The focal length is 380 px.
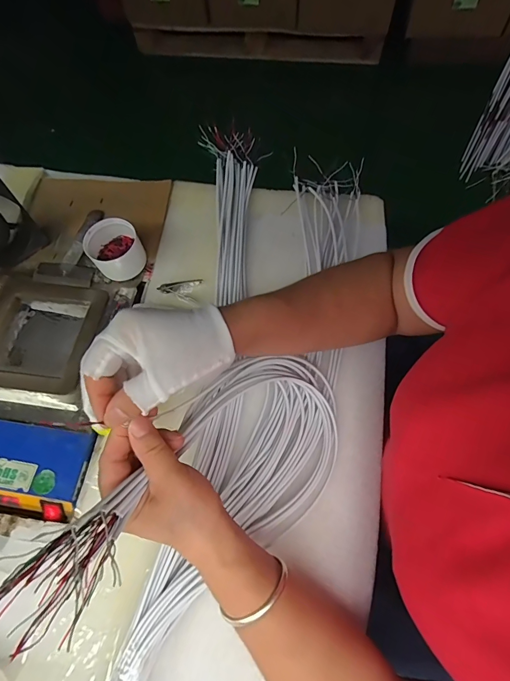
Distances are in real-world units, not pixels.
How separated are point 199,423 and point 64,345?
23.3 centimetres

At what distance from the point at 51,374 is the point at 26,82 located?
1.625 meters

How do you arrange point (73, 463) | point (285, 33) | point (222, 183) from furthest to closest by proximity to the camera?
point (285, 33), point (222, 183), point (73, 463)

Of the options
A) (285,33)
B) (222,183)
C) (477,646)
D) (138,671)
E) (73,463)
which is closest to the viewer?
(477,646)

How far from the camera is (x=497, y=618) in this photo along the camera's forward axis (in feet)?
0.710

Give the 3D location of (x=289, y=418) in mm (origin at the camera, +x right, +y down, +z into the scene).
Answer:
(37, 84, 410)

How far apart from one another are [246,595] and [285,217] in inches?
16.83

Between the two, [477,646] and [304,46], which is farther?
[304,46]

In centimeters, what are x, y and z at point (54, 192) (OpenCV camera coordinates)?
(-30.6, -22.6, 58.0)

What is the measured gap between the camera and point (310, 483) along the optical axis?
1.264 ft

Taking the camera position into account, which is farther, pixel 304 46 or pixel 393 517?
pixel 304 46

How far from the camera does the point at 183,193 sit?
21.66 inches

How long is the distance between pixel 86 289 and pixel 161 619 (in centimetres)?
37.3

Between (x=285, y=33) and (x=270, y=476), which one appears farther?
(x=285, y=33)

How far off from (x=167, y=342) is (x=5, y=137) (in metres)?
1.884

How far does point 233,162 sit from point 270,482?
43.4 cm

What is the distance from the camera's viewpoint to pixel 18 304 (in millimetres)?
489

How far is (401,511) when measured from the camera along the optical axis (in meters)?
0.311

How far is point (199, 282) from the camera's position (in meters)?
0.488

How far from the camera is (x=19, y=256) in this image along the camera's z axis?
1.718 ft

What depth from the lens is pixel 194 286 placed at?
48.6 centimetres

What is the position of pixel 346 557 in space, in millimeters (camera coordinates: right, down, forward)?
(87, 206, 361)

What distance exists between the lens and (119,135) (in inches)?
63.51
